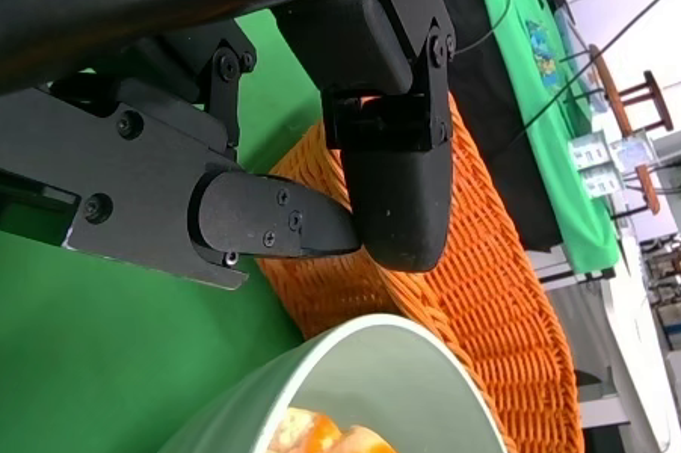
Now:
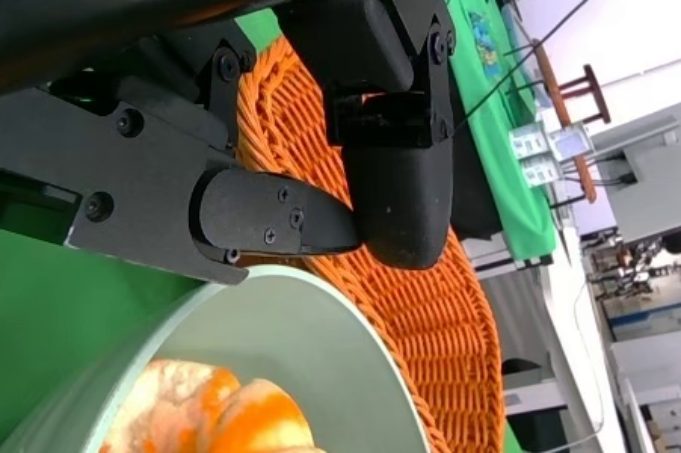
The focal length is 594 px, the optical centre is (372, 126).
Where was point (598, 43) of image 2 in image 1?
[661, 48]
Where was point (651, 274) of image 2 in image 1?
out of view
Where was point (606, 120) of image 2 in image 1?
[668, 127]
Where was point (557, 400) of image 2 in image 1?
[620, 417]
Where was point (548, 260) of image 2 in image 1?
[610, 273]
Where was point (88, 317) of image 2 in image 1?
[183, 355]
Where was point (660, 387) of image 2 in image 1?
out of view
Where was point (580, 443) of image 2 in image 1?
out of view
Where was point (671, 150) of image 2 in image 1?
out of view
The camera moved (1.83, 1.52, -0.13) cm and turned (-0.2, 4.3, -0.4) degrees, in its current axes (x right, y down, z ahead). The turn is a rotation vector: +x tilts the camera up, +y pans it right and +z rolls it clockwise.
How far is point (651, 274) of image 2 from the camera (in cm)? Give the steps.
In image 1: out of view, so can't triangulate
Estimated depth ≈ 491.4 cm
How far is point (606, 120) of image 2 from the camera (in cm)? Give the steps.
In image 1: (668, 127)
Lens distortion: small
With the camera's turn undone = (668, 127) rotated by (0.2, -4.3, 0.4) degrees = (614, 127)
Parallax in x = 614 − 606 = 8 px, too small to triangulate
Estimated depth ≈ 120.4 cm
